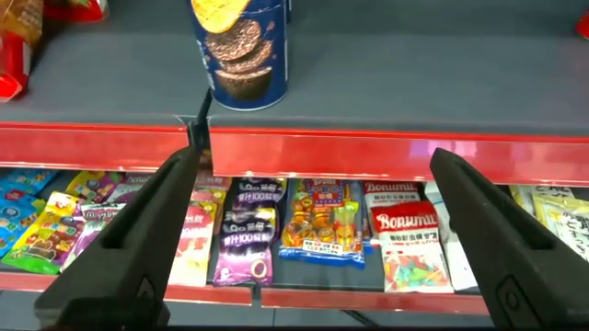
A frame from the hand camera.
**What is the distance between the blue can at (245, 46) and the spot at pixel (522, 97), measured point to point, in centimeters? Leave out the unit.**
22.8

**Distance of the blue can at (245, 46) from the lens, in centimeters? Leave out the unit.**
20.3

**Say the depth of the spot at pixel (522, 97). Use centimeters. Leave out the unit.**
24.9

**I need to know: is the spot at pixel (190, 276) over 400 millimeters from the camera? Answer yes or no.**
yes

